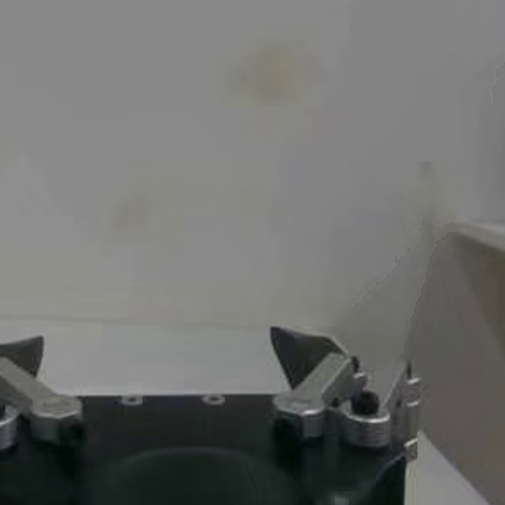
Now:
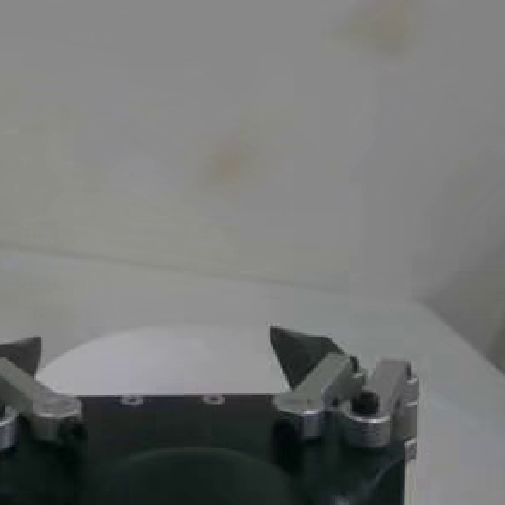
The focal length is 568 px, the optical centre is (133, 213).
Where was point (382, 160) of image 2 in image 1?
[277, 202]
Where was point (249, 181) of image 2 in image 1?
[154, 231]
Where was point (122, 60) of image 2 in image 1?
[22, 124]
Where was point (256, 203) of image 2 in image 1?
[163, 251]
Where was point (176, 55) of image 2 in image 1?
[73, 116]
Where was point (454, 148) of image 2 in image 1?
[341, 187]
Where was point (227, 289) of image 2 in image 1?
[139, 338]
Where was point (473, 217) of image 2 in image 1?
[366, 249]
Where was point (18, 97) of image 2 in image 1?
out of view
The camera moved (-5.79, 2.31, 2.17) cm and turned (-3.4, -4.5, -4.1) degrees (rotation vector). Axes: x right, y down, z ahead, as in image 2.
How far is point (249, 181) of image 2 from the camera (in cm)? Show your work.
In image 1: (154, 231)
Lens distortion: small
Without the rotation = (154, 231) rotated by (3.4, 4.5, 4.1) degrees = (199, 200)
Disparity in x = 199 - 249 = -50 px
Pixels from centre = 199 - 133 = 66 px
Depth = (focal length * move right - pixels from centre * move ahead) / disparity = (568 * (-5.79) - 66 * 2.17) / (-50) = (-3288.72 - 143.22) / (-50) = -3431.94 / (-50) = 68.6 cm
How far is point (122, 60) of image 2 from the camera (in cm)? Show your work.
In image 1: (22, 124)
Lens distortion: small
Without the rotation = (22, 124) rotated by (3.4, 4.5, 4.1) degrees = (74, 84)
Disparity in x = 74 - 122 = -48 px
Pixels from centre = 74 - 133 = -59 px
Depth = (focal length * move right - pixels from centre * move ahead) / disparity = (568 * (-5.79) - (-59) * 2.17) / (-48) = (-3288.72 - (-128.03)) / (-48) = -3160.69 / (-48) = 65.8 cm
